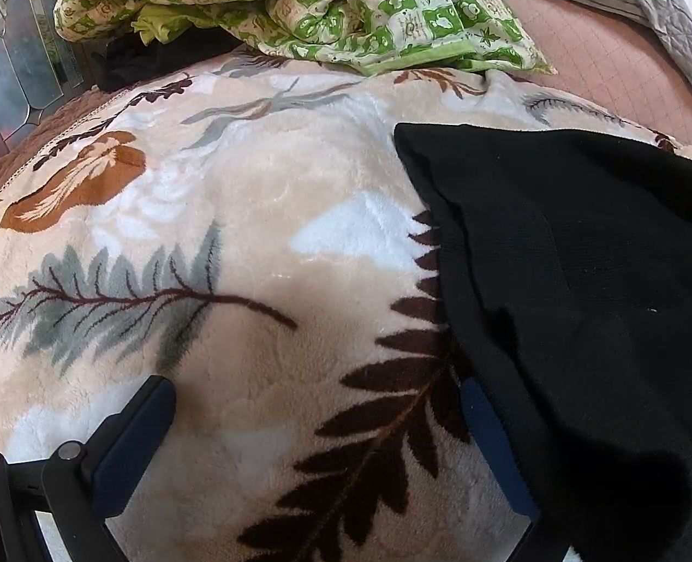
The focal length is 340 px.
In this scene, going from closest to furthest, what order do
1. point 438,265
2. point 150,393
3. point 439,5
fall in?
1. point 150,393
2. point 438,265
3. point 439,5

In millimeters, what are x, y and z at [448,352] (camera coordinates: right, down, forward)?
(36, 25, 111)

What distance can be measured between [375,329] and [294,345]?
27 mm

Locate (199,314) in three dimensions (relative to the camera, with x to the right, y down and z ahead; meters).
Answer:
(-0.051, 0.012, 0.109)

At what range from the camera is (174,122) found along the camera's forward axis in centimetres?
23.8

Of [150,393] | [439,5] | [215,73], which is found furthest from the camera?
[215,73]

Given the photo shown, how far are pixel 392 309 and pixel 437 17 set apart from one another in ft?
1.088

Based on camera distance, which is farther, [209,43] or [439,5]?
[209,43]

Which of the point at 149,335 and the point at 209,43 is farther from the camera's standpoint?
the point at 209,43

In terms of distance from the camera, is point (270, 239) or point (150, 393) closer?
point (150, 393)

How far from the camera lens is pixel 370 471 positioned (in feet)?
0.283

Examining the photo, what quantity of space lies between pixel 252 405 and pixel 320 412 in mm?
20

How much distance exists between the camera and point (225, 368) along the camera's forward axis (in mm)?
99

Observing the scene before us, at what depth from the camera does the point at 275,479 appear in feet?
0.271

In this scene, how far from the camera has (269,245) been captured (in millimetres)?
116

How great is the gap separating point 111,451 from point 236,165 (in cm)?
11.7

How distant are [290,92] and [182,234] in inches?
7.73

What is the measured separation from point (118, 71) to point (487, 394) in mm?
533

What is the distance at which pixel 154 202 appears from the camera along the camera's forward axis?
164 mm

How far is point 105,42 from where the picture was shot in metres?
0.316

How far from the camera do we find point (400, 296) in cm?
12.0

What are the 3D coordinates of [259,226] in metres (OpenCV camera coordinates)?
(-0.032, -0.020, 0.119)

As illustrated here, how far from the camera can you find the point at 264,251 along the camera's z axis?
0.380ft
